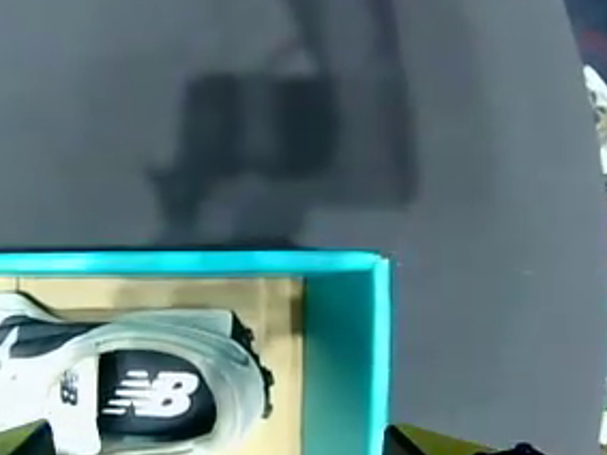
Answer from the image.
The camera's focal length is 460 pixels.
* **viewer distance to the white shoe near x=76, y=385:** 20.3 cm
* **sensor-to-pixel x=515, y=215 distance:** 38.3 cm
* **pixel x=601, y=254 depth value:** 40.9 cm
* **viewer distance to pixel x=185, y=164:** 32.3 cm
* **pixel x=206, y=438 depth estimate:** 23.4 cm
* **lens-to-pixel x=254, y=136 distance:** 33.6 cm
* **real distance pixel x=243, y=241 to the white shoe near x=76, y=385:** 16.0 cm
